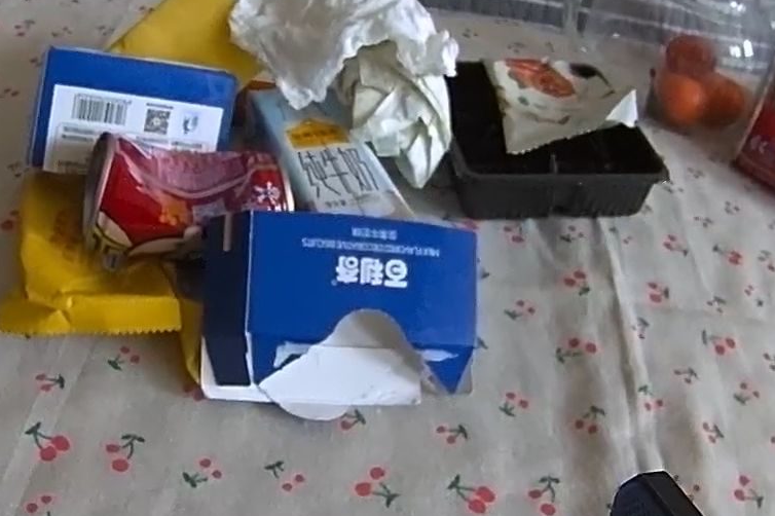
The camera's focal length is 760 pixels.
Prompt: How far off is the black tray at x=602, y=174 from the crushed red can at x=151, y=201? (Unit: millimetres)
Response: approx. 225 millimetres

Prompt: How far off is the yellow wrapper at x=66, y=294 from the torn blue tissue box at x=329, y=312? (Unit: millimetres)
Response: approx. 98 millimetres

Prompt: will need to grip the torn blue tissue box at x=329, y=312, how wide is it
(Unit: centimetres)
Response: approx. 10.3 centimetres

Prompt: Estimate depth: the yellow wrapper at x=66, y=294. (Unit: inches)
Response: approx. 10.8 inches

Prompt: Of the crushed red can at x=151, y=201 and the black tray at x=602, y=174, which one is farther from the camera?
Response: the black tray

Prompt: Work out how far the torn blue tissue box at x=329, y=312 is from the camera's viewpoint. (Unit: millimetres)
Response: approx. 271 millimetres

